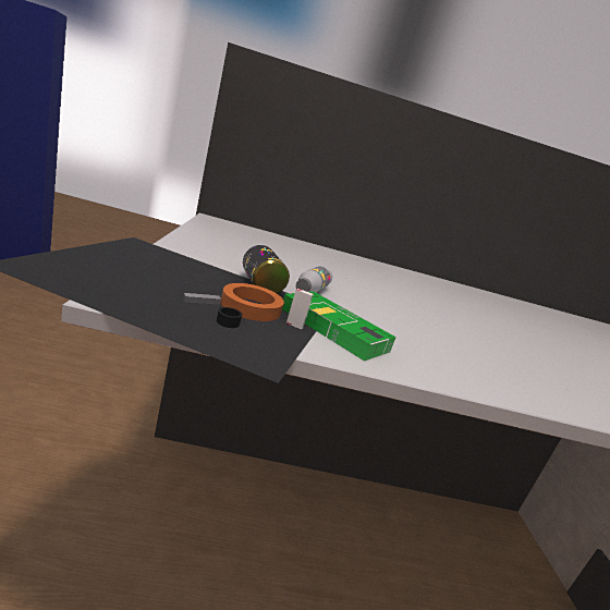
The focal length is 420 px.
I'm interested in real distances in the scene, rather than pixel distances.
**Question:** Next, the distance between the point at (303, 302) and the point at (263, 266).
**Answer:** 13.8 centimeters.

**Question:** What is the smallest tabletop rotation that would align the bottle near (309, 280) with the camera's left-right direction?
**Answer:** 68 deg.

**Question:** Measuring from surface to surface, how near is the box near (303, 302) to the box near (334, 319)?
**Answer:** 1.7 centimeters.

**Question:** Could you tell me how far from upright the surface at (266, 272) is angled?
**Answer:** 0 deg.

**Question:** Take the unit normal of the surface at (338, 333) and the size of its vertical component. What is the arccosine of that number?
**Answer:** 89 deg.

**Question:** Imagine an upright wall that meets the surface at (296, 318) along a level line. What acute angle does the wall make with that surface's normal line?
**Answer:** 90 deg.

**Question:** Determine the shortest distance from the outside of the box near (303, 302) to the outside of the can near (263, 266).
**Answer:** 11.3 centimeters.

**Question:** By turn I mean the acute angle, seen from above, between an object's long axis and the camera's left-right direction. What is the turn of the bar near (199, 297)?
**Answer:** 27 deg.

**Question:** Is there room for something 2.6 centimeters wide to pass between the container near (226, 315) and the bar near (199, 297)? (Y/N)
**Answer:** Y.

